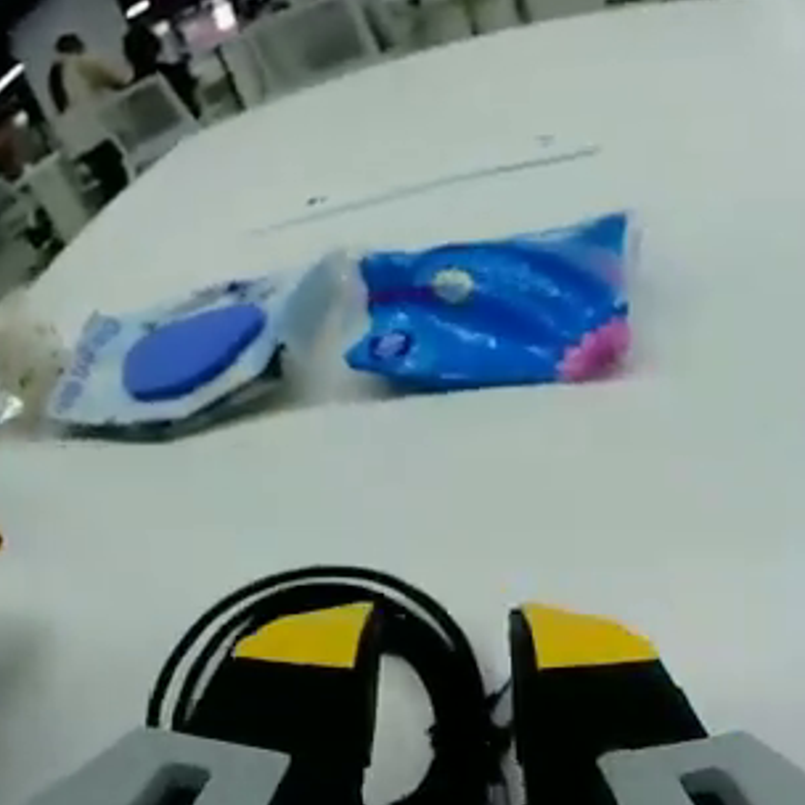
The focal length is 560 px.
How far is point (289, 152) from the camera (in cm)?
63.0
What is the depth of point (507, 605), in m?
0.161
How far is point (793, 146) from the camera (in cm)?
30.8
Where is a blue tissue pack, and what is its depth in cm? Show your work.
Location: (525, 305)
Opposite edges: (368, 314), (627, 294)
Size in the image = sqrt((627 - 368)**2 + (314 - 294)**2) = 260 px
True size ~ 12.1 cm
Depth = focal length * true size / size in the image = 560 * 12.1 / 260 = 26.1 cm
